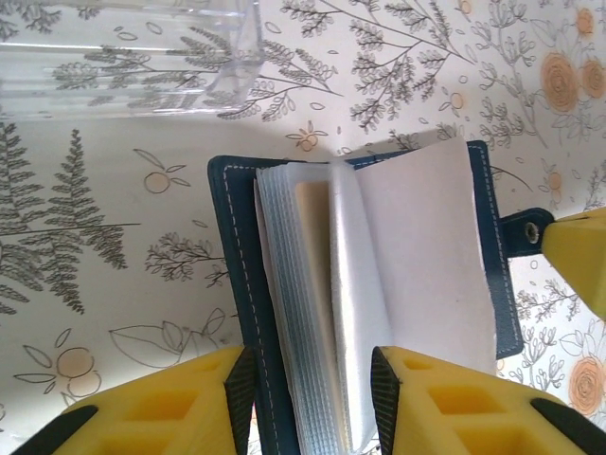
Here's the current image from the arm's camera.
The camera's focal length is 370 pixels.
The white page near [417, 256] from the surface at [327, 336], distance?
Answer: Approx. 0.052 meters.
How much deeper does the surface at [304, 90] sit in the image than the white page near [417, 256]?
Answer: Approx. 0.022 meters.
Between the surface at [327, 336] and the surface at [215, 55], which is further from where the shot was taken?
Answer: The surface at [215, 55].
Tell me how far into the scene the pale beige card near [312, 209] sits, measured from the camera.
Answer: Approx. 0.110 meters.
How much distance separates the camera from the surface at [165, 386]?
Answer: Approx. 0.071 meters.
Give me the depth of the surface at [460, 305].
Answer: Approx. 0.139 meters.
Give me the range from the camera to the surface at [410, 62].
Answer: Approx. 0.187 meters.
